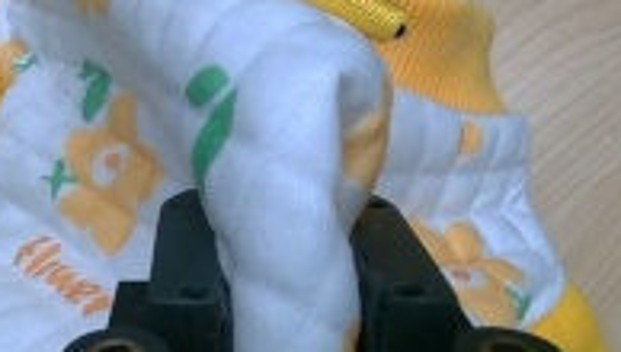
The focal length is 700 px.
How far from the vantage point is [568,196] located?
33.5 cm

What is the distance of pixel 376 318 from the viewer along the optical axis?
0.08 m

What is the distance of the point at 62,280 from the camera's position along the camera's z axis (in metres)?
0.12

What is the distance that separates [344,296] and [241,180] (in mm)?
18

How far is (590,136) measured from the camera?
1.139 ft

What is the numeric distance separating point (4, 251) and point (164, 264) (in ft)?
0.20

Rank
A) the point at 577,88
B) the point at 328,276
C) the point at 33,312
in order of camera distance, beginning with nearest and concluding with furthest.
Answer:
the point at 328,276 < the point at 33,312 < the point at 577,88

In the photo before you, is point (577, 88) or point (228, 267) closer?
point (228, 267)

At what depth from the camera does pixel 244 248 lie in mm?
82

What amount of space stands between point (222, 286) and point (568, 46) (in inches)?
12.66

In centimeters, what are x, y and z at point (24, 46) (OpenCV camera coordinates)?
(-6.8, -3.1, 15.8)

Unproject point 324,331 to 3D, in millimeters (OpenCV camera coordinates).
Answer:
(1, 18, 80)

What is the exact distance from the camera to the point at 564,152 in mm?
344

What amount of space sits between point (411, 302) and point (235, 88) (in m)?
0.03

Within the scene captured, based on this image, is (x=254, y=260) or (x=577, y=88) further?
(x=577, y=88)

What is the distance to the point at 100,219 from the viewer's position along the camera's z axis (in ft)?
0.42

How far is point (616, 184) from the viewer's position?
1.112ft

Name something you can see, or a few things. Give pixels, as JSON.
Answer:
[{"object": "quilted white garment", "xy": [196, 110]}]
